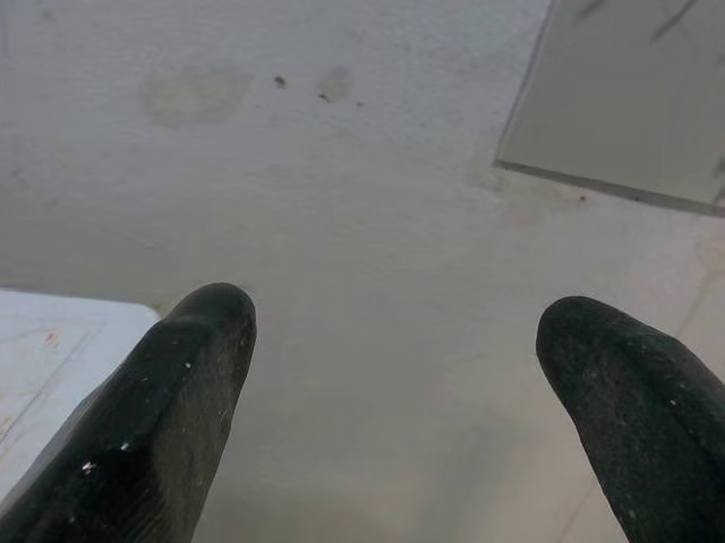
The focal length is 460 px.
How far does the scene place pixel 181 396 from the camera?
0.208ft

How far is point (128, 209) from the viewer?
399mm

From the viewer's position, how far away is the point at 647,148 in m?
0.413

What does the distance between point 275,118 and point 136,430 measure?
13.88 inches

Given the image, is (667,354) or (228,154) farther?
(228,154)

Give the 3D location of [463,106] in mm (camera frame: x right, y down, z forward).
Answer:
(78, -138, 383)

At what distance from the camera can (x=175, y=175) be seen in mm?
389

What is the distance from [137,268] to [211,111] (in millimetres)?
164

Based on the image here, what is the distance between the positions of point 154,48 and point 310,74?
11.8 centimetres

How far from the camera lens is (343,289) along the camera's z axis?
17.83 inches

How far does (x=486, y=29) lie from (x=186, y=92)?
0.788ft

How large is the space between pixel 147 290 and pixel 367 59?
28.9 centimetres

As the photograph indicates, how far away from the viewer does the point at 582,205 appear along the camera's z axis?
436 millimetres

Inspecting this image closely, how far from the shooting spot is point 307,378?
1.630ft

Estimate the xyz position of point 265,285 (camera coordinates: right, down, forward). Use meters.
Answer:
(-0.100, 0.014, 0.443)

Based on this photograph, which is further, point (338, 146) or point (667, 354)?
point (338, 146)

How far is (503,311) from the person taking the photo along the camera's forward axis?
0.484m

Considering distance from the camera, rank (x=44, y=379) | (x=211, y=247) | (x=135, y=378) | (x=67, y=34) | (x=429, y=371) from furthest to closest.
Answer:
(x=429, y=371) > (x=211, y=247) > (x=67, y=34) > (x=44, y=379) > (x=135, y=378)

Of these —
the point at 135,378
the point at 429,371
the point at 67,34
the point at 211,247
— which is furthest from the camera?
the point at 429,371

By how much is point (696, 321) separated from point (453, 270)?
29.9 cm

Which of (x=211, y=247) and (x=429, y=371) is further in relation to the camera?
(x=429, y=371)

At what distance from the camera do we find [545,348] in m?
0.100

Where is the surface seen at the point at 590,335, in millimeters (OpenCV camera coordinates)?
(41, 12, 84)
